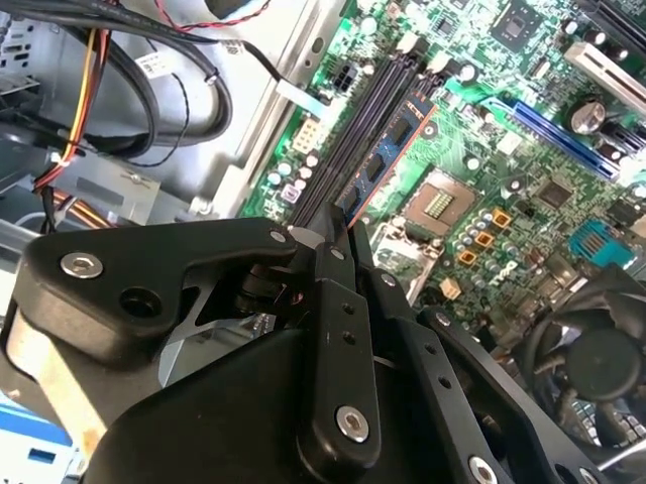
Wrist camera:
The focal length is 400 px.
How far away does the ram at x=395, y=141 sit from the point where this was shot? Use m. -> About 0.152m from the camera.
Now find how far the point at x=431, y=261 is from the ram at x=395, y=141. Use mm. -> 168mm or so.
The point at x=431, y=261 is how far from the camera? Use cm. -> Depth: 30.2cm.
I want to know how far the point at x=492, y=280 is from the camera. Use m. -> That's 0.319m.
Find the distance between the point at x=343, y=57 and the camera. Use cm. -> Around 23.3cm.
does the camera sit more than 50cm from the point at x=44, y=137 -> No.
